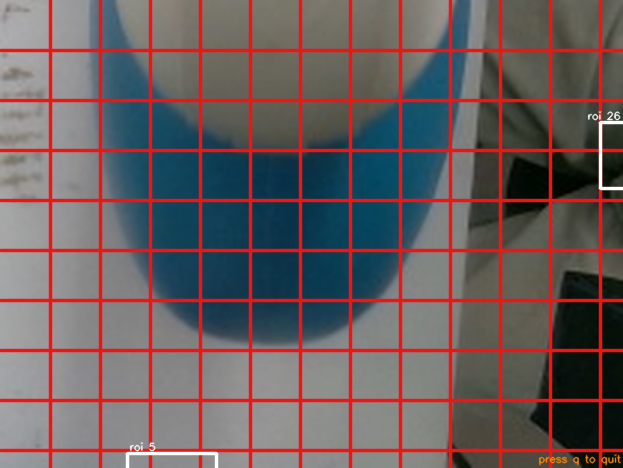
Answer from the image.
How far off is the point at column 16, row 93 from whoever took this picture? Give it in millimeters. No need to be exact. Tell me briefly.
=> 328mm from the camera.
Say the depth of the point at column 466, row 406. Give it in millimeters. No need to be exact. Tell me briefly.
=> Approximately 495mm.
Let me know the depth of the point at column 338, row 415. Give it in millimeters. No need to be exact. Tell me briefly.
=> Estimated at 345mm.
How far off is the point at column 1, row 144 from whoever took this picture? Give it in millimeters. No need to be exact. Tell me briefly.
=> I'd estimate 328mm.
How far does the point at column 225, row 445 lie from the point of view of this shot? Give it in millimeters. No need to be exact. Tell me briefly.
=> It's about 341mm away.
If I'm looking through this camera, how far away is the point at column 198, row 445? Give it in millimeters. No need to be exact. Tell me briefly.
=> 340mm from the camera.
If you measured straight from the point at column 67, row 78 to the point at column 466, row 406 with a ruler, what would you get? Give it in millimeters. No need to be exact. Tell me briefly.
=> Looks like 359mm.
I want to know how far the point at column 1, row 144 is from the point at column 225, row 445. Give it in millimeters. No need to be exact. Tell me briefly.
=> About 203mm.
